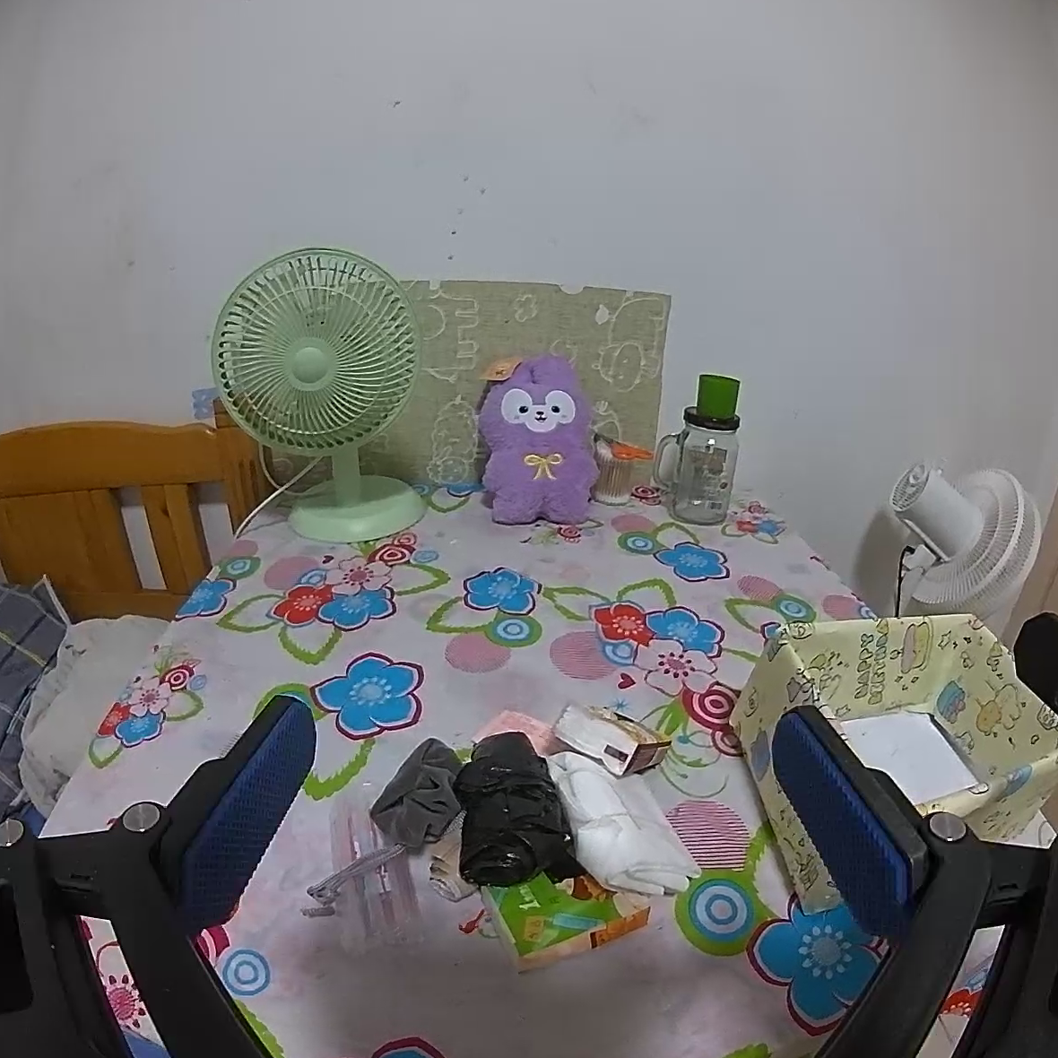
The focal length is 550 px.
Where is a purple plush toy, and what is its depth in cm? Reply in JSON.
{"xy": [542, 469], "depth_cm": 64.0}
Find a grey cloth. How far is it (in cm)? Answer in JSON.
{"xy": [418, 804], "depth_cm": 24.9}
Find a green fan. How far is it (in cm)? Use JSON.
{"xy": [313, 339], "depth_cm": 45.6}
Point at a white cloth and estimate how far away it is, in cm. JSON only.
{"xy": [627, 845], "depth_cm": 22.6}
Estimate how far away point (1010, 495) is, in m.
0.641
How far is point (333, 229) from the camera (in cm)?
60.0
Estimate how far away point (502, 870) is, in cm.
22.3
